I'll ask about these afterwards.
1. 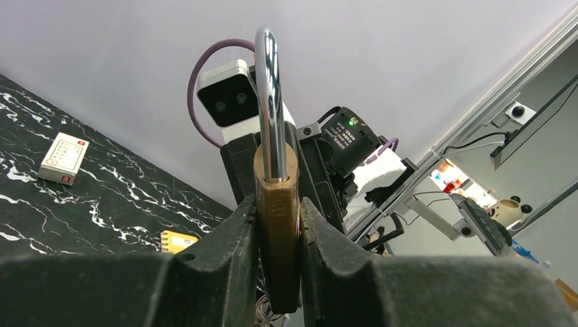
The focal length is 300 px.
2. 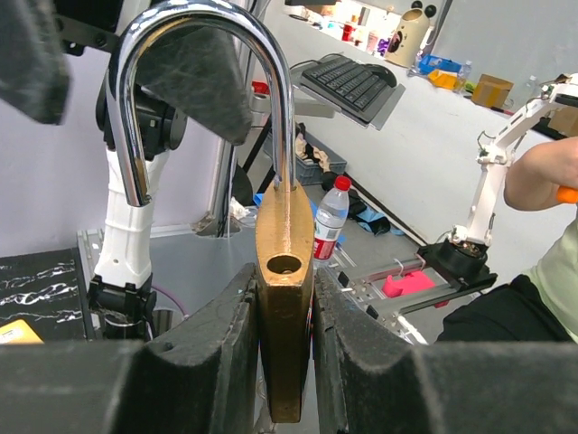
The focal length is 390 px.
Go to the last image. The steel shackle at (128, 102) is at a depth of 4.4 inches.
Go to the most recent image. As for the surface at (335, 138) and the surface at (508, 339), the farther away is the surface at (335, 138).
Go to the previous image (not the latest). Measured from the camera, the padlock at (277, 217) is 4.1 inches away.
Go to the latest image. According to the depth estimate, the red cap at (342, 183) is 31.7 inches from the camera.
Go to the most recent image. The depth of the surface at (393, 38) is 106.6 inches.
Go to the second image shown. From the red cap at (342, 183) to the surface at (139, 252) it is 17.1 inches.
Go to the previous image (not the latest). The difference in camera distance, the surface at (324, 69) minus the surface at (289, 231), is 22.5 inches.
